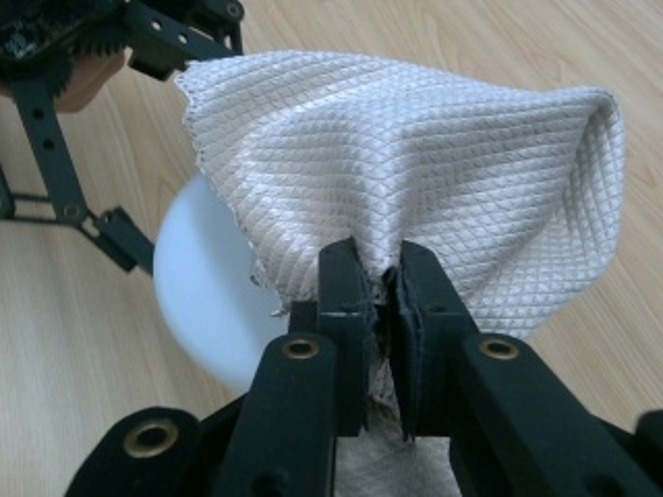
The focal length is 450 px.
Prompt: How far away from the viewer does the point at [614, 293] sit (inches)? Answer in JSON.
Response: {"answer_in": 9.9}

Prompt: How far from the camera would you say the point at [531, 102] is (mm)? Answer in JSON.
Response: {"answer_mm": 104}

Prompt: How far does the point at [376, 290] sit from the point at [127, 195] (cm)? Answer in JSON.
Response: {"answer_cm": 22.9}

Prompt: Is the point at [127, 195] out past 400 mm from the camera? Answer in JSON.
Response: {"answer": false}

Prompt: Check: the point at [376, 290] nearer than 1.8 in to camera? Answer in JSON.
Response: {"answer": false}

